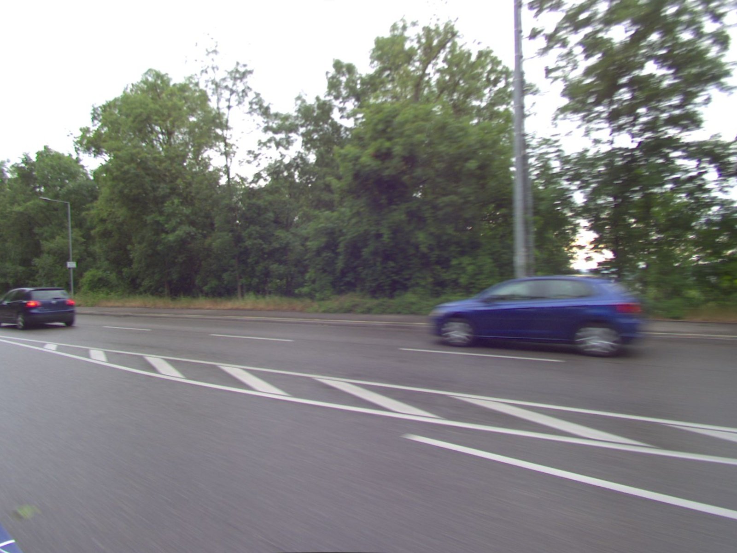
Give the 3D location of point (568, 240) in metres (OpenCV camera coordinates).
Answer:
(6.41, -1.12, 15.39)

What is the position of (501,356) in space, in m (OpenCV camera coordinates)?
(2.55, 1.51, 9.13)

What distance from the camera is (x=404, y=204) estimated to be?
20.3m

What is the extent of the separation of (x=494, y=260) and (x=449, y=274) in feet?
12.0

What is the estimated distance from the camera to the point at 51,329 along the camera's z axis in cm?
1585

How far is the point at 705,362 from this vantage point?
7858 mm

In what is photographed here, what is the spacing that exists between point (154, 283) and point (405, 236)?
755 inches

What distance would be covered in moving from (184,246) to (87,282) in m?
13.4

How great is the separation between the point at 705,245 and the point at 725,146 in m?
4.31

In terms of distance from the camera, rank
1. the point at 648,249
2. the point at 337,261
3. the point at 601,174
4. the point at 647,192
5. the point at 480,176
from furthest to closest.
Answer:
1. the point at 337,261
2. the point at 480,176
3. the point at 601,174
4. the point at 648,249
5. the point at 647,192

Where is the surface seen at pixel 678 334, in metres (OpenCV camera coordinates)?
(4.98, 0.92, 7.86)

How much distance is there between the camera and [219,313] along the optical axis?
67.2ft

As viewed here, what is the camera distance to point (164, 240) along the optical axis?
83.8 feet

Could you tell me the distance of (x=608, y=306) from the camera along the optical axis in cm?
826

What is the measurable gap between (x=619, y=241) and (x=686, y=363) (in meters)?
7.69

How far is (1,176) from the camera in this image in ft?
143

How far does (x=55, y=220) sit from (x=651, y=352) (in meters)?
50.4

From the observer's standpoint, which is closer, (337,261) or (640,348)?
(640,348)

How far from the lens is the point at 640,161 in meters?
14.3

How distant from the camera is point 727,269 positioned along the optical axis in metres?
13.2

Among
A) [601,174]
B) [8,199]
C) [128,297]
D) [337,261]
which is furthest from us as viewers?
[8,199]

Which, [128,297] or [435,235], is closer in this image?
[435,235]

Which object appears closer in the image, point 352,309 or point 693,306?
point 693,306
